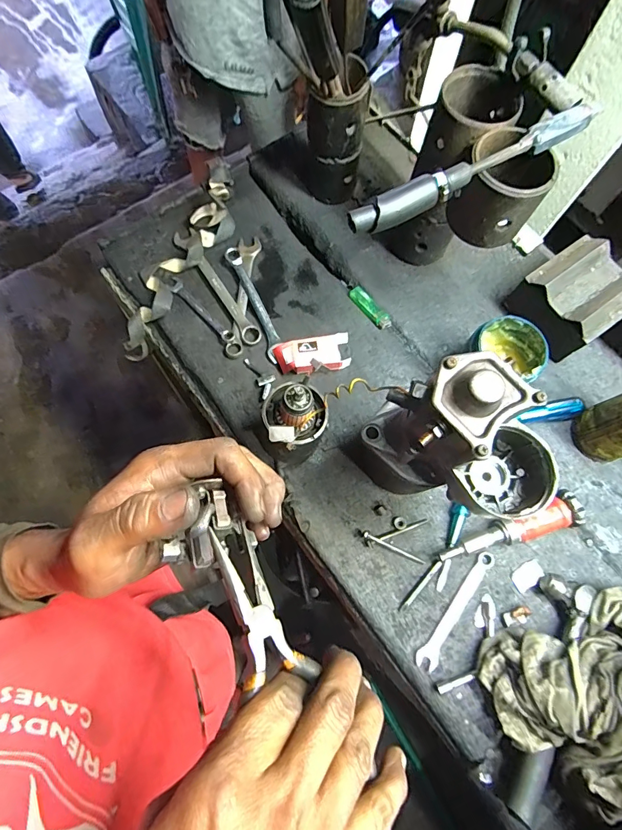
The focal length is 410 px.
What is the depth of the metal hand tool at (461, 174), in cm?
39.6
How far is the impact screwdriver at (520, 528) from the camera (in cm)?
51.0
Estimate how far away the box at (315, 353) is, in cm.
57.7
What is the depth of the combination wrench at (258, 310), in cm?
61.1
